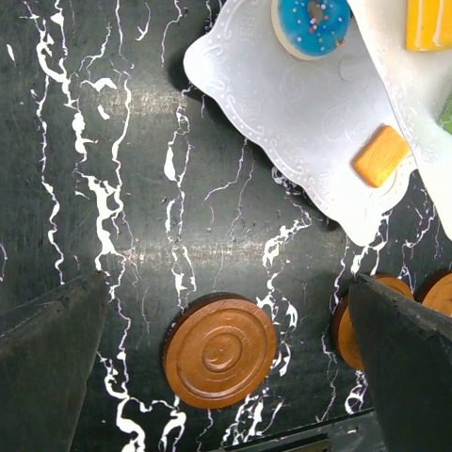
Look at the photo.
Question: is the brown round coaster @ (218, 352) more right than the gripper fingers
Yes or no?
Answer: No.

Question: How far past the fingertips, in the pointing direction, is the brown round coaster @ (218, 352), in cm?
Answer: That'd be 7.3 centimetres.

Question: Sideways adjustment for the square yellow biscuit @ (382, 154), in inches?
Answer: Roughly 5.8 inches right for the square yellow biscuit @ (382, 154).

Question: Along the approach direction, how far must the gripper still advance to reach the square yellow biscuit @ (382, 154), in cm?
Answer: Something like 22.8 centimetres.

